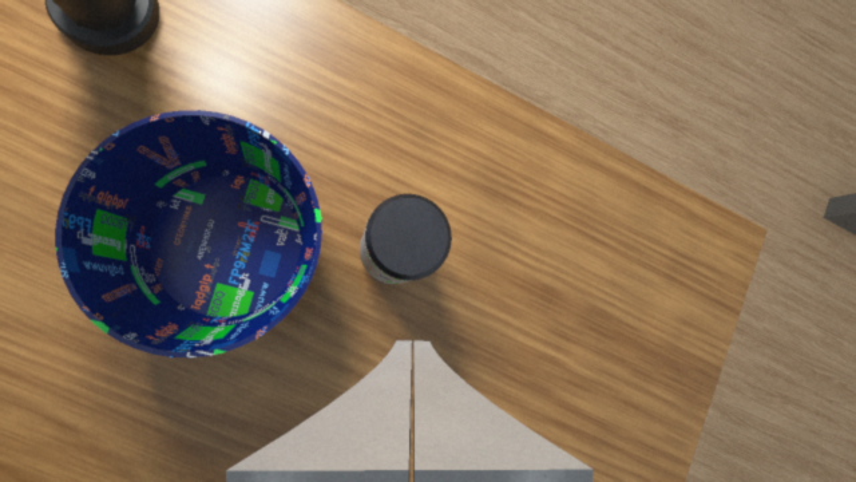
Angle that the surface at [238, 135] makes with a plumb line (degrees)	11
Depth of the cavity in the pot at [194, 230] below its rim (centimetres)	10
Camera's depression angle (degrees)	78
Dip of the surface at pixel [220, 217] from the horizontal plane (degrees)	0
